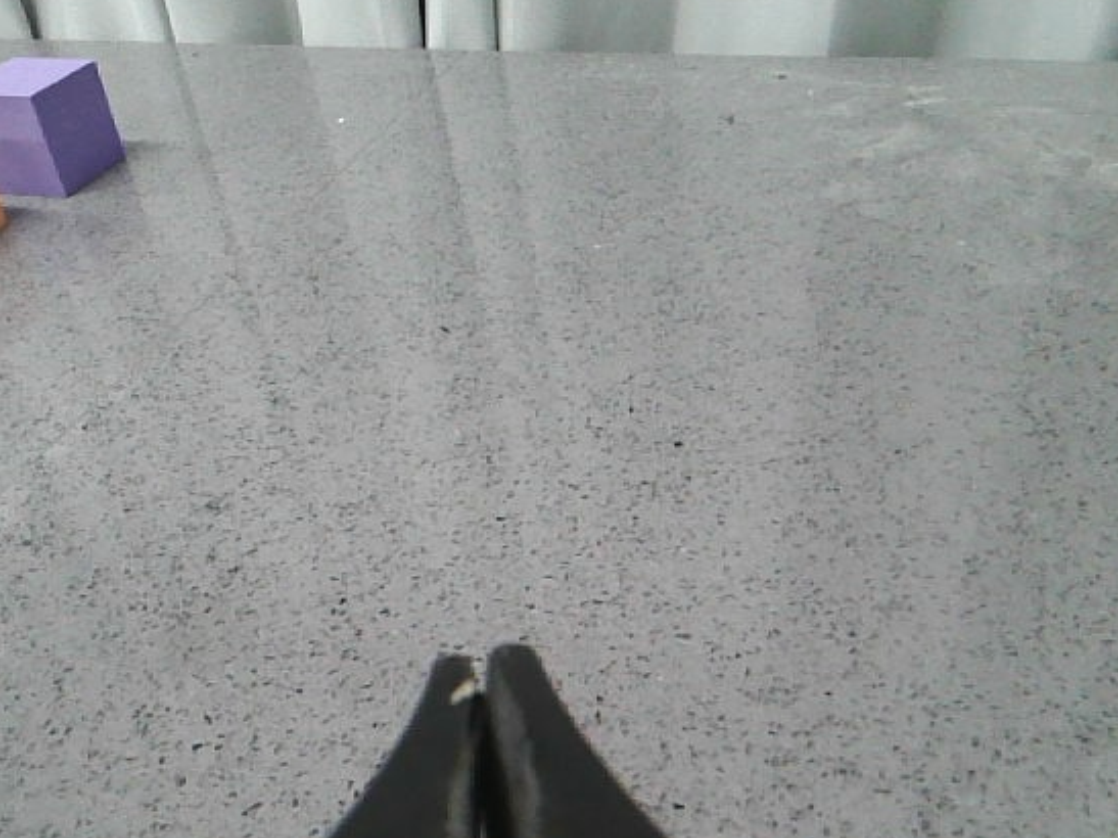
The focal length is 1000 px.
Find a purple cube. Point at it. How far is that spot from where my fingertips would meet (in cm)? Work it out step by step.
Where the fingertips would meet: pixel (505, 728), depth ≈ 11.7 cm
Purple cube: pixel (39, 117), depth ≈ 56.2 cm
Forward = object depth - fingertip depth = 56.2 - 11.7 = 44.5 cm
Right of the fingertips ≈ -24.6 cm
Down from the fingertips ≈ -21.7 cm
Total distance = √(forward² + right² + down²) = √(44.5² + (-24.6)² + (-21.7)²) = 55.3 cm
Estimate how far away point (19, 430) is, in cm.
41.0
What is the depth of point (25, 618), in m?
0.327
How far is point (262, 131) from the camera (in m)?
0.645
